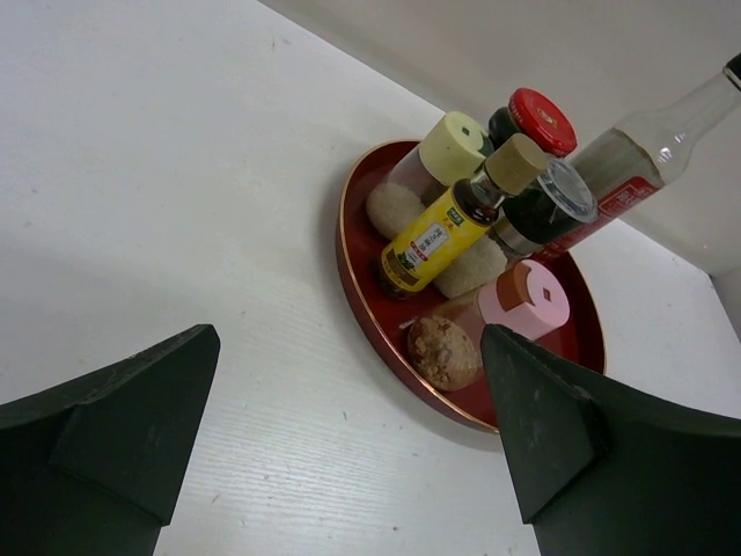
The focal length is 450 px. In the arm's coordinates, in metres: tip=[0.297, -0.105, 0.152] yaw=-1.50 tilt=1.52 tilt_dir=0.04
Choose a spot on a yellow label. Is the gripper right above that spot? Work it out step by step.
Yellow label: pixel (446, 229)
Spot straight below the gripper: (223, 444)
Offset right in the picture ≈ 0.097 m
Offset up in the picture ≈ 0.130 m
Picture right, in the arm's axes = (cos(yaw), sin(yaw)) = (cos(-1.50), sin(-1.50)) = (0.071, -0.997)
Picture up, in the arm's axes = (-sin(yaw), cos(yaw)) = (0.997, 0.071)
Move = offset right · picture right + offset up · picture up = 0.097 · (0.071, -0.997) + 0.130 · (0.997, 0.071) = (0.136, -0.087) m
New position = tip + move = (0.297, -0.105) + (0.136, -0.087) = (0.433, -0.192) m
Distance to move = √(0.136² + (-0.087)²) = 0.161 m
Lined up (within 0.02 m)? 0.161 ≥ 0.02, so no
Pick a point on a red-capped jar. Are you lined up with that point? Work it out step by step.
Red-capped jar: pixel (541, 121)
Spot straight below the gripper: (223, 444)
Offset right in the picture ≈ 0.160 m
Offset up in the picture ≈ 0.228 m
Picture right, in the arm's axes = (cos(yaw), sin(yaw)) = (cos(-1.50), sin(-1.50)) = (0.071, -0.997)
Picture up, in the arm's axes = (-sin(yaw), cos(yaw)) = (0.997, 0.071)
Move = offset right · picture right + offset up · picture up = 0.160 · (0.071, -0.997) + 0.228 · (0.997, 0.071) = (0.239, -0.143) m
New position = tip + move = (0.297, -0.105) + (0.239, -0.143) = (0.536, -0.248) m
Distance to move = √(0.239² + (-0.143)²) = 0.279 m
Lined up (within 0.02 m)? 0.279 ≥ 0.02, so no
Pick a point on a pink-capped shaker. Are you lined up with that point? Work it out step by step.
Pink-capped shaker: pixel (523, 297)
Spot straight below the gripper: (223, 444)
Offset right in the picture ≈ 0.132 m
Offset up in the picture ≈ 0.076 m
Picture right, in the arm's axes = (cos(yaw), sin(yaw)) = (cos(-1.50), sin(-1.50)) = (0.071, -0.997)
Picture up, in the arm's axes = (-sin(yaw), cos(yaw)) = (0.997, 0.071)
Move = offset right · picture right + offset up · picture up = 0.132 · (0.071, -0.997) + 0.076 · (0.997, 0.071) = (0.085, -0.126) m
New position = tip + move = (0.297, -0.105) + (0.085, -0.126) = (0.382, -0.231) m
Distance to move = √(0.085² + (-0.126)²) = 0.152 m
Lined up (within 0.02 m)? 0.152 ≥ 0.02, so no
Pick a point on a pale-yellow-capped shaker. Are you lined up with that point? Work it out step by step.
Pale-yellow-capped shaker: pixel (449, 144)
Spot straight below the gripper: (223, 444)
Offset right in the picture ≈ 0.093 m
Offset up in the picture ≈ 0.194 m
Picture right, in the arm's axes = (cos(yaw), sin(yaw)) = (cos(-1.50), sin(-1.50)) = (0.071, -0.997)
Picture up, in the arm's axes = (-sin(yaw), cos(yaw)) = (0.997, 0.071)
Move = offset right · picture right + offset up · picture up = 0.093 · (0.071, -0.997) + 0.194 · (0.997, 0.071) = (0.200, -0.079) m
New position = tip + move = (0.297, -0.105) + (0.200, -0.079) = (0.497, -0.184) m
Distance to move = √(0.200² + (-0.079)²) = 0.215 m
Lined up (within 0.02 m)? 0.215 ≥ 0.02, so no
